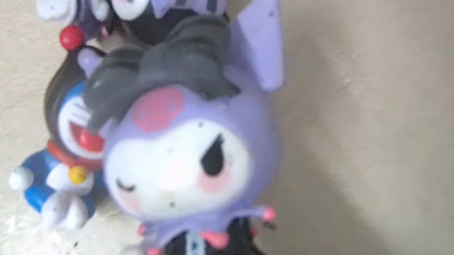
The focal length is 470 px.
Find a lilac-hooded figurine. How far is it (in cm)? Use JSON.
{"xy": [185, 123], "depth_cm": 8.3}
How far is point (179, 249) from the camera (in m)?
0.09
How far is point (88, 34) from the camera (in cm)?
13.9
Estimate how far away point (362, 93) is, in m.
0.14
